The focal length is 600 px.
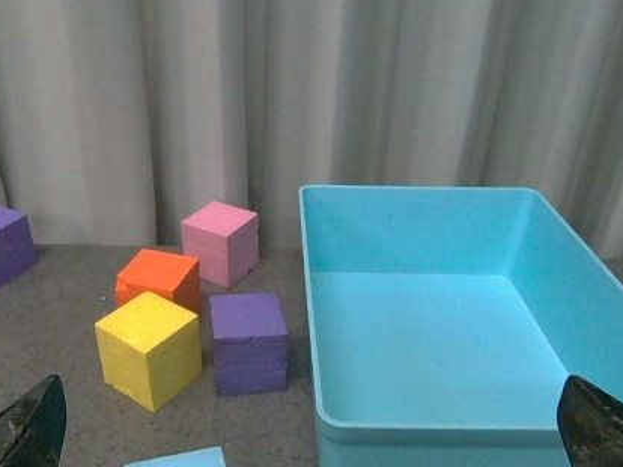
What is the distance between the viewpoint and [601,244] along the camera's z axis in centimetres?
74.4

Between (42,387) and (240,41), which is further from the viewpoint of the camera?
(240,41)

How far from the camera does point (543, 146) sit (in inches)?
27.42

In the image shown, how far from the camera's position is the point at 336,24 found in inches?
23.90

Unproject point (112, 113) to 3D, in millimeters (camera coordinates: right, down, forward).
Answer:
(-210, -126, 619)

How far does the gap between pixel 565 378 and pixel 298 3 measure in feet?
1.423

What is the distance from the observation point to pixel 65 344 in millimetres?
524

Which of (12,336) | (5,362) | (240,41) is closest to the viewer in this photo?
(5,362)

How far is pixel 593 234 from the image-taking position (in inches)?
29.56

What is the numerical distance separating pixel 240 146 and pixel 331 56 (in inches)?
5.31

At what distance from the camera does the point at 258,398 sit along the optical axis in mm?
478

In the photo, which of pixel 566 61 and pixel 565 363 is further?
pixel 566 61

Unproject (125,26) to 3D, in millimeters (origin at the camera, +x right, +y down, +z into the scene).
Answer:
(-187, -208, 592)

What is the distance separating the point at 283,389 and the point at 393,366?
101 mm

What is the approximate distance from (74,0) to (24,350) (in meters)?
0.333

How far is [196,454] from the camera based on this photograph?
0.357 m

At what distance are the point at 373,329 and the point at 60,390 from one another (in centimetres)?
49.2

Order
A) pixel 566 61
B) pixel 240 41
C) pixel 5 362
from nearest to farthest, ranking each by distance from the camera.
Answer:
pixel 5 362
pixel 240 41
pixel 566 61

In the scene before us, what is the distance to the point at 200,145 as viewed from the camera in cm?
65.2

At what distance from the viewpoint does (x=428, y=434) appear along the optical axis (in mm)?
329

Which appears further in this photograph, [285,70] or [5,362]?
[285,70]

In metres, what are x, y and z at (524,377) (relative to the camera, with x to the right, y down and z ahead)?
(0.179, 0.122, 0.522)

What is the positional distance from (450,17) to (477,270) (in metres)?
0.264
